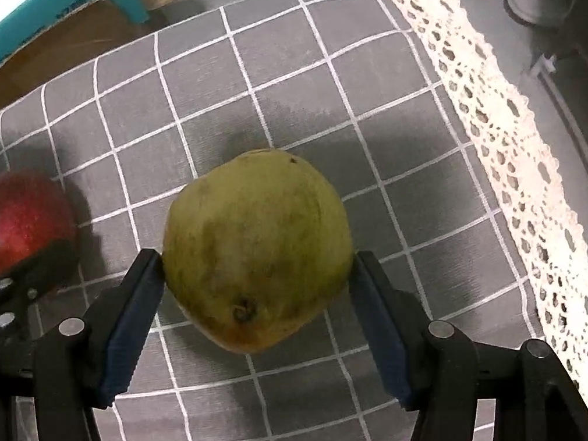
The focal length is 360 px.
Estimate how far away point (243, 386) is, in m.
0.141
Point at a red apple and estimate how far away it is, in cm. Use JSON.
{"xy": [16, 213], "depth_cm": 13.2}
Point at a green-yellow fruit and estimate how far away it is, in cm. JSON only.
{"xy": [256, 237], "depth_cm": 9.4}
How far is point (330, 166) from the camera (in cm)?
16.0
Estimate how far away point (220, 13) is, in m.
0.183
